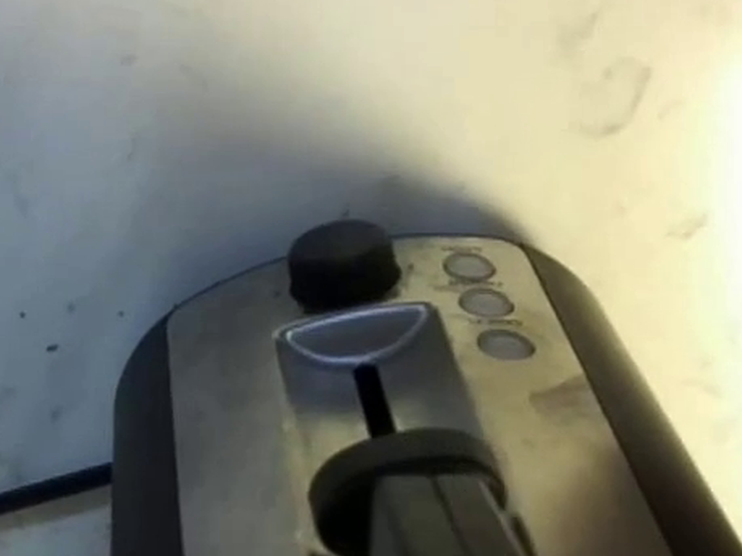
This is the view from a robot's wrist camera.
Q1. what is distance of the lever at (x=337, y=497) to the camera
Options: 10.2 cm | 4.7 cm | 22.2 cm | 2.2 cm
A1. 22.2 cm

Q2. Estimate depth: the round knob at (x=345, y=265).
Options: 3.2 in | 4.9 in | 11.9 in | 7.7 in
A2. 11.9 in

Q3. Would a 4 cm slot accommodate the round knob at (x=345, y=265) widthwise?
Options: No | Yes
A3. Yes

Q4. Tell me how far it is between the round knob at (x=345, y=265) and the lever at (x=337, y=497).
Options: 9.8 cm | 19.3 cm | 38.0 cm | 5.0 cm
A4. 9.8 cm

